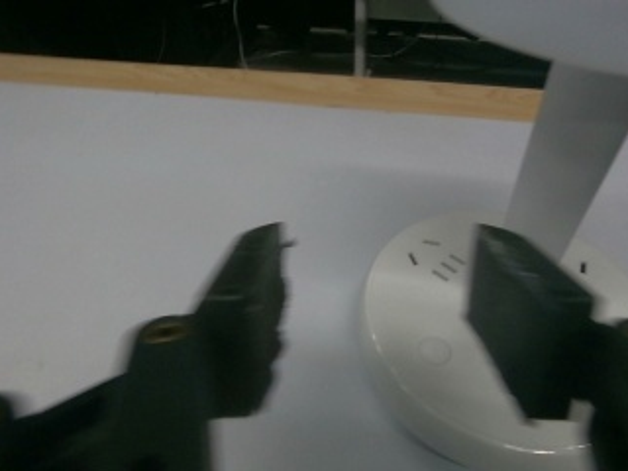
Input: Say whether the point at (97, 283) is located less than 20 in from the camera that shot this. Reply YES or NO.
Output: YES
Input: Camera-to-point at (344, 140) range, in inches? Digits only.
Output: 12.3
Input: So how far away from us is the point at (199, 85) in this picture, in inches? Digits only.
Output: 16.0
